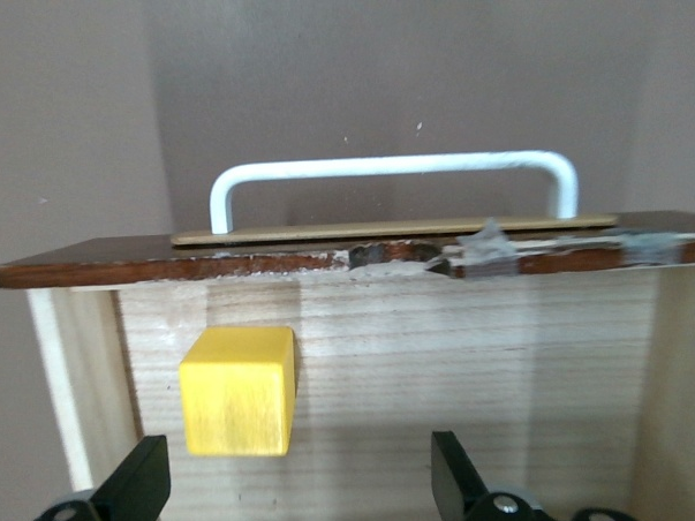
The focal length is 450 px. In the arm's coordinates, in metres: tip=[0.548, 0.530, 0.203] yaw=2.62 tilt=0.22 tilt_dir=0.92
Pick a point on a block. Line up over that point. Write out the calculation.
Block: at (239, 391)
Where the gripper would land: (312, 340)
Offset right in the image ~ -0.028 m
Offset up in the image ~ 0.003 m
Image right, in the arm's axes = (cos(yaw), sin(yaw)) = (cos(2.62), sin(2.62)) = (-0.867, 0.498)
Image up, in the arm's axes = (-sin(yaw), cos(yaw)) = (-0.498, -0.867)
Move = offset right * image right + offset up * image up = -0.028 * (-0.867, 0.498) + 0.003 * (-0.498, -0.867) = (0.023, -0.017) m
Target = tip + move = (0.548, 0.530) + (0.023, -0.017) = (0.571, 0.513) m
Length of the move = sqrt(0.023**2 + (-0.017)**2) = 0.029 m
Lined up before moving (within 0.02 m)? 0.029 >= 0.02, so no
